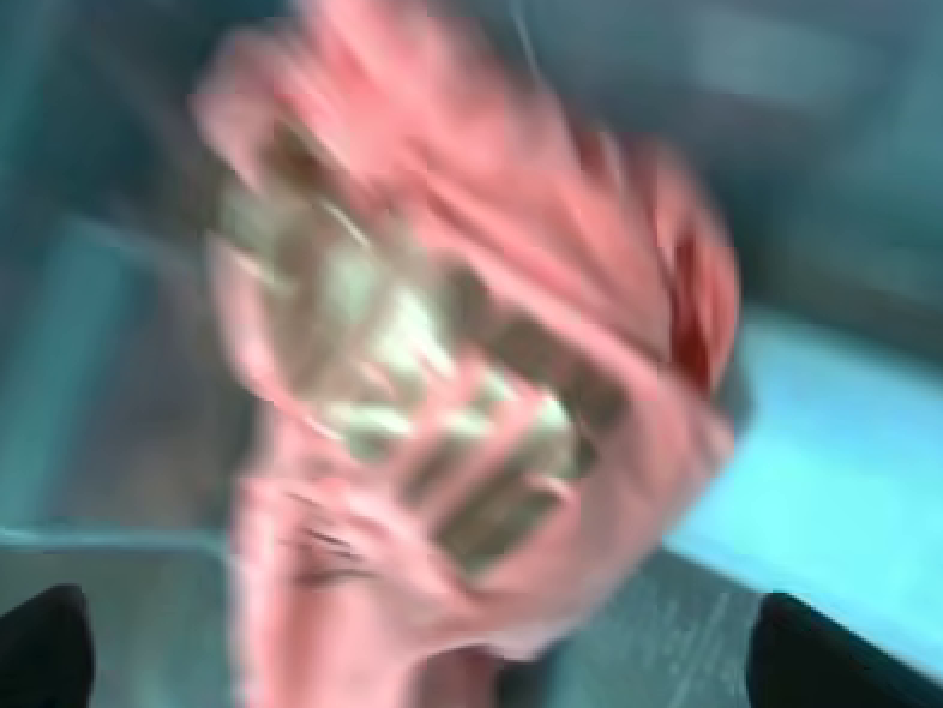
[request] Hey, is the pink garment @ (452, 442) within 300 mm of your fingertips right now? (yes/no)
[reply] Yes.
